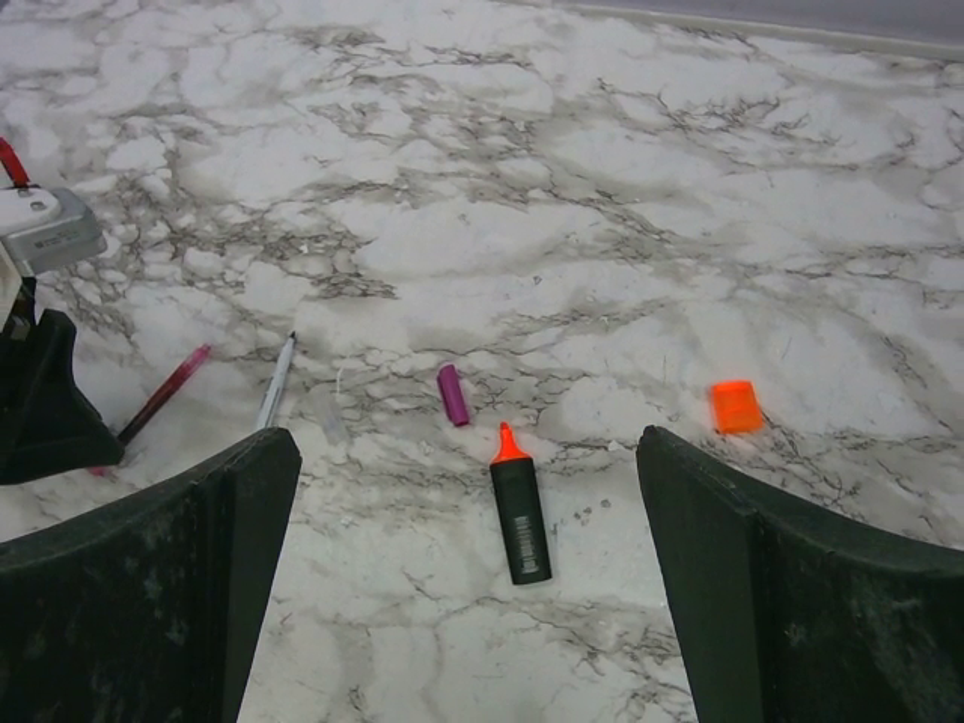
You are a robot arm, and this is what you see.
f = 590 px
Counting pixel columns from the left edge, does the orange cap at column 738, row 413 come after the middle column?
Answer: yes
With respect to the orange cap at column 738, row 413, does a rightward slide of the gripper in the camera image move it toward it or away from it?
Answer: toward it
